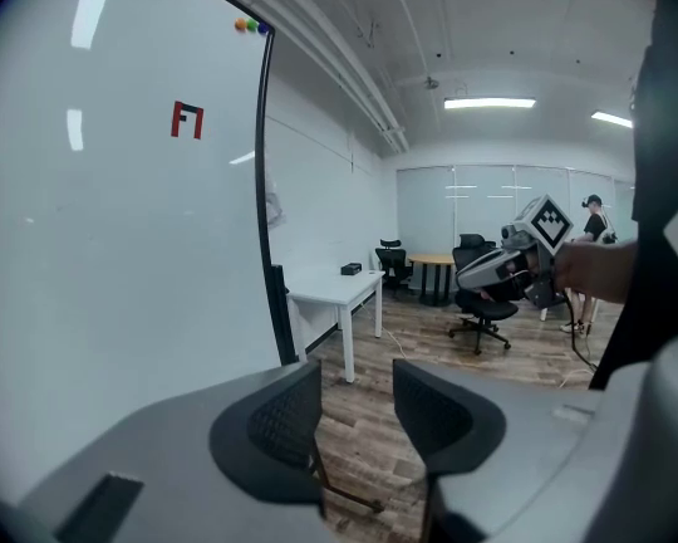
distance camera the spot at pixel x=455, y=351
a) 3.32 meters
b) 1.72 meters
b) 1.72 meters
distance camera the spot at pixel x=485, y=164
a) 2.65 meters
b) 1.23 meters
a) 2.65 meters
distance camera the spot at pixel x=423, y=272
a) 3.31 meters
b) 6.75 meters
a) 3.31 meters
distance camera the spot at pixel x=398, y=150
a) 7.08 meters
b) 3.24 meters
b) 3.24 meters
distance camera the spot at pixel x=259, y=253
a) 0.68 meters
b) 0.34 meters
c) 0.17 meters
b) 0.34 meters
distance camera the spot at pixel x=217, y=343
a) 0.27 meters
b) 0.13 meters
a) 0.27 meters
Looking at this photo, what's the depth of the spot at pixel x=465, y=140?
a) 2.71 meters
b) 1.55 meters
a) 2.71 meters
